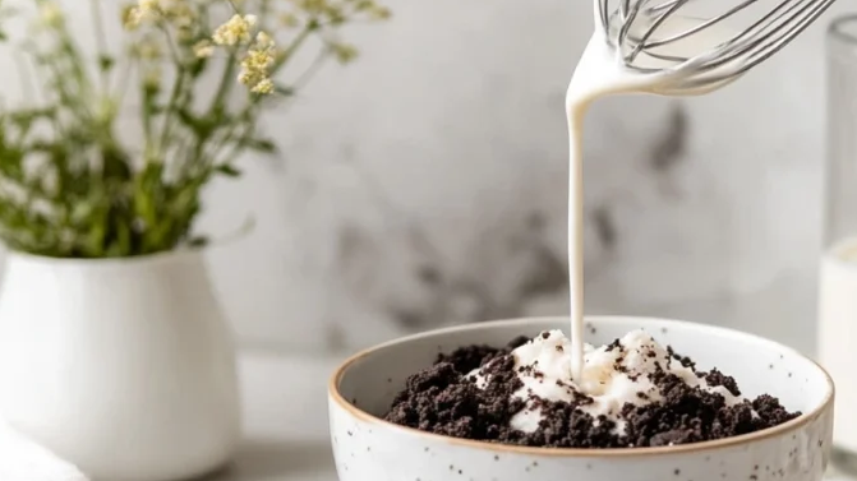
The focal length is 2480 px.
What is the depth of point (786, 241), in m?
0.877
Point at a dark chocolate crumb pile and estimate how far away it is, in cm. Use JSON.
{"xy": [568, 421], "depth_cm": 61.4}
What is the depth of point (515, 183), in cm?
86.8
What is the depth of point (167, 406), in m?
0.747
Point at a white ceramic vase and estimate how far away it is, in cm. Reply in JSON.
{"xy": [116, 365], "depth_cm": 74.1}
